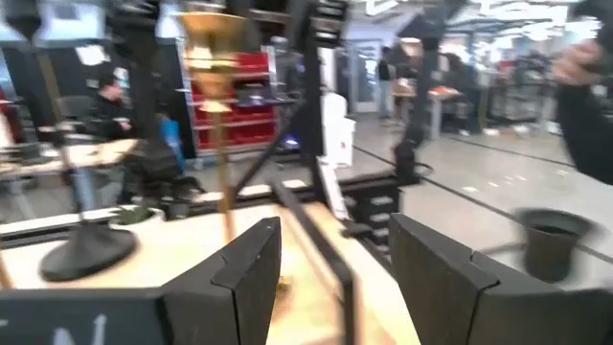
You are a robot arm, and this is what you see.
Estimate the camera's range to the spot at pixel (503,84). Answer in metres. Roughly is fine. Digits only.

4.7

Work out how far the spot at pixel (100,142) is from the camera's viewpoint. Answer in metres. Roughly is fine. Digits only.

2.2

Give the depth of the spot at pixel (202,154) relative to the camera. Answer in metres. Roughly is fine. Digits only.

3.8

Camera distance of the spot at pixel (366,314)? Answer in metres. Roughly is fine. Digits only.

0.4

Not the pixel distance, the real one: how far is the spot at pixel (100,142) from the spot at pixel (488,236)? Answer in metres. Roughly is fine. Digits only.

2.8

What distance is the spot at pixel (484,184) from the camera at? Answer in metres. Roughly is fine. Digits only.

3.0

